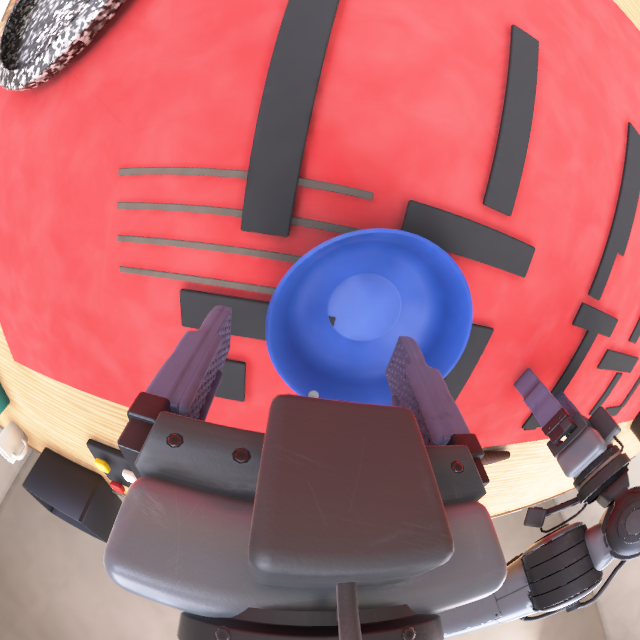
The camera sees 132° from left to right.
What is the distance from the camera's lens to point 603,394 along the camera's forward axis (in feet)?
0.992

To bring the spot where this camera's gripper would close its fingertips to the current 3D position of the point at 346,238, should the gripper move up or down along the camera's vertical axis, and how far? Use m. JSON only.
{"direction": "up", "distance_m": 0.056}

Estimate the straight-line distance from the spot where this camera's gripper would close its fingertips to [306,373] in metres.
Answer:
0.058

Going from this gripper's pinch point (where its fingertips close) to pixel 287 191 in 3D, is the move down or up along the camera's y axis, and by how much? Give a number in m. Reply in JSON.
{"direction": "up", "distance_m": 0.098}

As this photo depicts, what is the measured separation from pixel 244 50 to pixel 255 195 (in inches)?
4.49

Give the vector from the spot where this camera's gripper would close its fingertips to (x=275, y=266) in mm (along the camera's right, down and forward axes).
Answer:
(-29, -53, 46)

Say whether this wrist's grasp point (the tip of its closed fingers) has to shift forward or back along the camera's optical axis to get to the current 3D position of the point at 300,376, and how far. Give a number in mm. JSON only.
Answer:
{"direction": "forward", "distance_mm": 44}

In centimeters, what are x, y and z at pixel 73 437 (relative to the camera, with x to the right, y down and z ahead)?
(-46.6, 22.2, 34.6)

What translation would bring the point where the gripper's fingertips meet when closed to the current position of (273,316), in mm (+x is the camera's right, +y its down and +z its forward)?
(-25, -15, 11)

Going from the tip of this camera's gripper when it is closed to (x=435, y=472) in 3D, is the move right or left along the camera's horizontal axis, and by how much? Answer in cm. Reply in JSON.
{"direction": "right", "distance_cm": 3.6}

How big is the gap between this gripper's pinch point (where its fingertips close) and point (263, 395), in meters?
0.135

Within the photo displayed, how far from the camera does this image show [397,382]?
0.474 feet

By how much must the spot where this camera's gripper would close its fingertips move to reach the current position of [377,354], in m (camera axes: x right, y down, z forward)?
(0.052, 0.016, 0.070)

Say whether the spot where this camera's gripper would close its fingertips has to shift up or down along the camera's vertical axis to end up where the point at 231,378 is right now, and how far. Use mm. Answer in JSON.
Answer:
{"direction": "down", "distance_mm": 41}

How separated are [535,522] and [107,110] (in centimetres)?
55.5

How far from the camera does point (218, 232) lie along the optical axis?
0.189 meters

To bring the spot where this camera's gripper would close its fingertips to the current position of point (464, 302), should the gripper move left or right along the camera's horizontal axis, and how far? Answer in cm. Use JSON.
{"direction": "right", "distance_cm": 9.9}

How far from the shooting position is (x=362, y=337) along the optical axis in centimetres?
22.6

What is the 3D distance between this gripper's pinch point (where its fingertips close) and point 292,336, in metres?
0.050

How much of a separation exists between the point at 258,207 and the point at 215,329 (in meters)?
0.096
